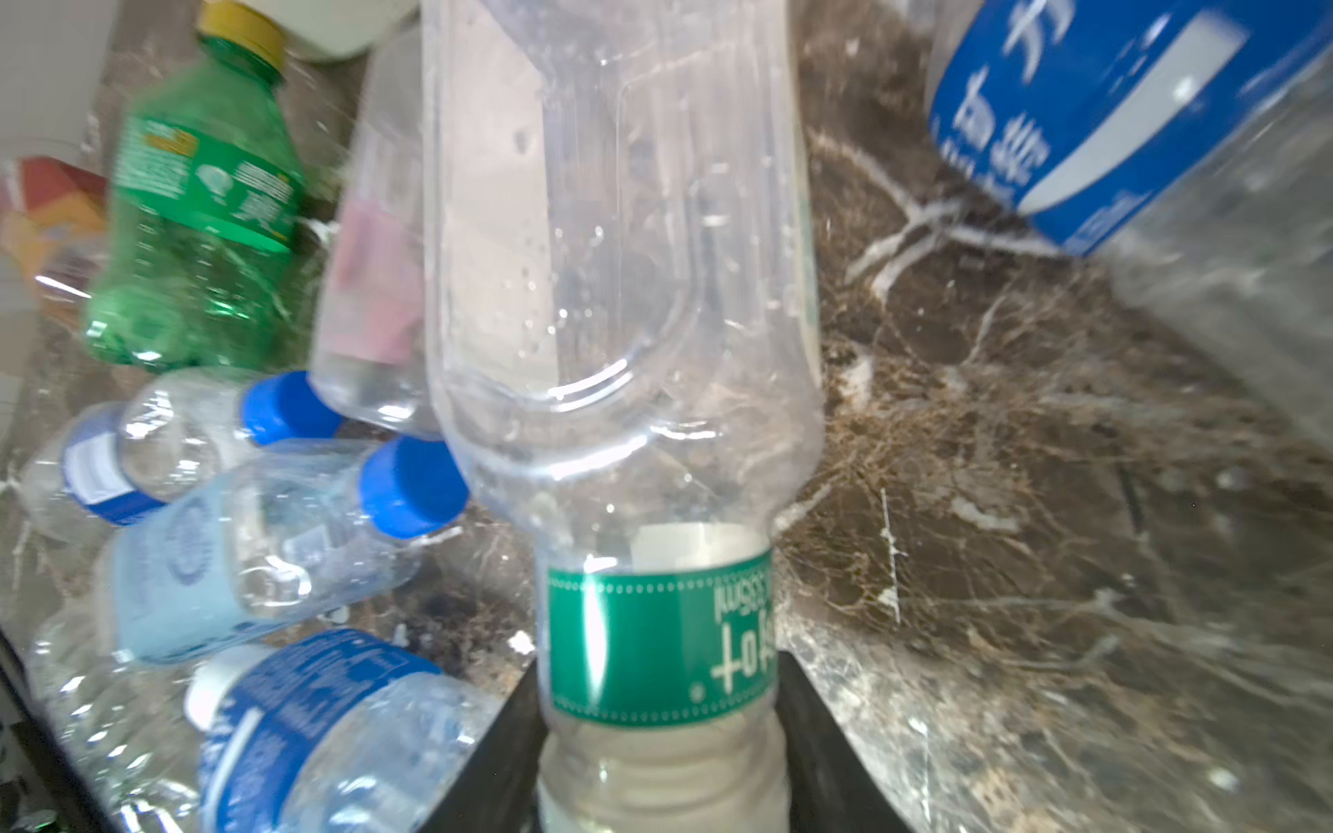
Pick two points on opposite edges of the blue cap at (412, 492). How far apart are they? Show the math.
Physical size ≈ 3.0 cm
Edge pixels: (388, 443), (432, 531)
Apparent size = √((432 - 388)² + (531 - 443)²) = 98 px
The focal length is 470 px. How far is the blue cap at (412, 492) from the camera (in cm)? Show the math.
Depth = focal length × physical size / apparent size = 470 × 3.0 / 98 = 14.4 cm
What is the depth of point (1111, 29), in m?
0.076
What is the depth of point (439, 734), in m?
0.142
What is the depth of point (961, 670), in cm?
12.4
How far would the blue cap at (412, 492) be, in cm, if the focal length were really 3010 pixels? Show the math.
Depth = focal length × physical size / apparent size = 3010 × 3.0 / 98 = 92.1 cm
